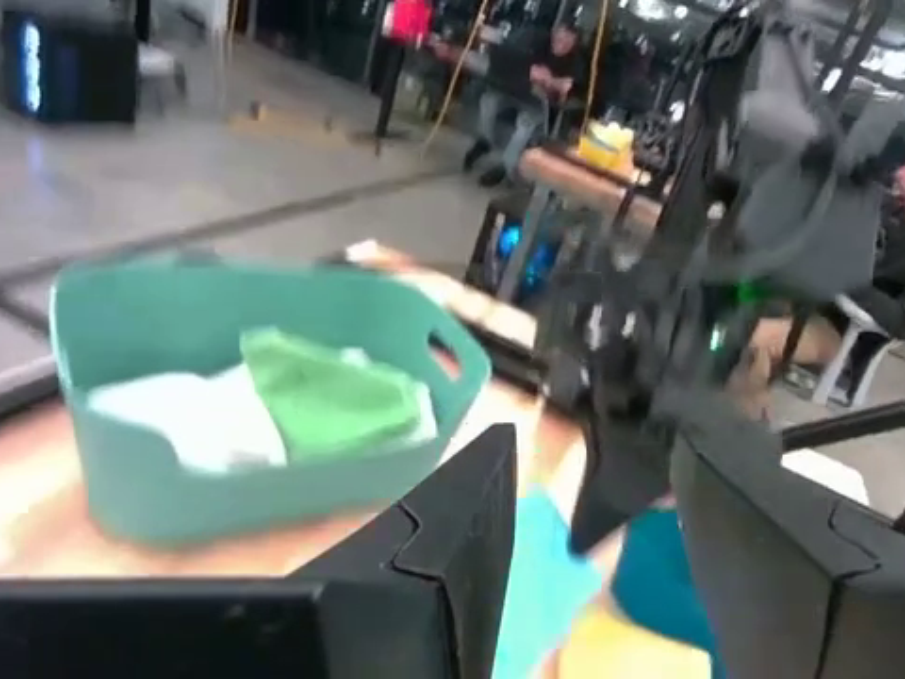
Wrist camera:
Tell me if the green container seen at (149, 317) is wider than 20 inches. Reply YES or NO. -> NO
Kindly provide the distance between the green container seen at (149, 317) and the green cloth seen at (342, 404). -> It comes to 6.3 inches.
